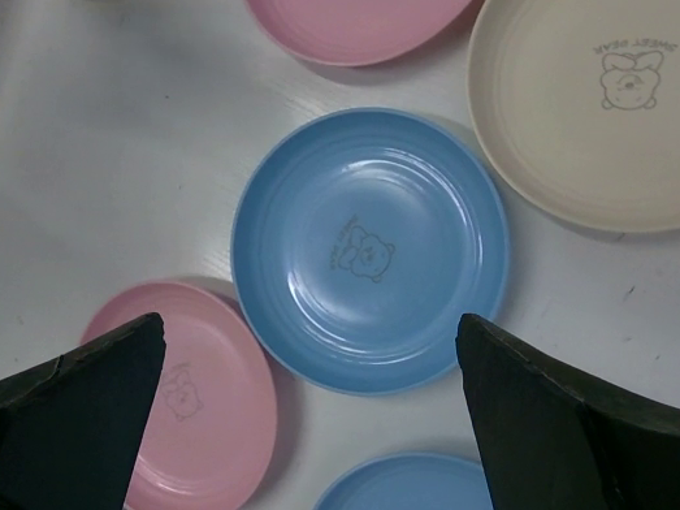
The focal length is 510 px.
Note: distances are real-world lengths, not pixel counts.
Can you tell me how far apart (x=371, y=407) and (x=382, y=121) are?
0.206m

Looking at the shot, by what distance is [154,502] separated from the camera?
421mm

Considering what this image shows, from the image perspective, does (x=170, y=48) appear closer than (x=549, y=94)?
No

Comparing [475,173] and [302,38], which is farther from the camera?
[302,38]

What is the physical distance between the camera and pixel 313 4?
38.4 cm

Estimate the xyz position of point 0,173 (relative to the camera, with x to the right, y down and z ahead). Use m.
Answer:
(-0.336, -0.080, 0.494)

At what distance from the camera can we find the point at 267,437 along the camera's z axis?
386 millimetres

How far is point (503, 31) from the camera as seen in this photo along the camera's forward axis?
34.0 centimetres

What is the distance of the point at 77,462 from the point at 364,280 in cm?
28.7

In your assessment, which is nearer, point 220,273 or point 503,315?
point 503,315

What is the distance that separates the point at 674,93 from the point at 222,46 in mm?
322

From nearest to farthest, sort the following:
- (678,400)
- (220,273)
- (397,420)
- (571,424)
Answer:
(571,424) < (678,400) < (397,420) < (220,273)

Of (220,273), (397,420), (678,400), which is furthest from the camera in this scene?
(220,273)

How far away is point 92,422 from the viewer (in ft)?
0.337

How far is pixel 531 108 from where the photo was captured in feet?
1.112

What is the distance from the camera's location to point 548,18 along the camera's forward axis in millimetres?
335

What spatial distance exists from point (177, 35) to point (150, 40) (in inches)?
1.11

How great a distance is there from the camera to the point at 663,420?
0.238 ft

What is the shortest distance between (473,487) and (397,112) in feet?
0.846

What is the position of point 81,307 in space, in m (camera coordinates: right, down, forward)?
(-0.238, 0.049, 0.462)

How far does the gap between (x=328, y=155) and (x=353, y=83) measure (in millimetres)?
57

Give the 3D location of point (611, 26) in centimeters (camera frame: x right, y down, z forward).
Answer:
(17.0, -14.3, 32.4)

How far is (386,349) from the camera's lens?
367 mm
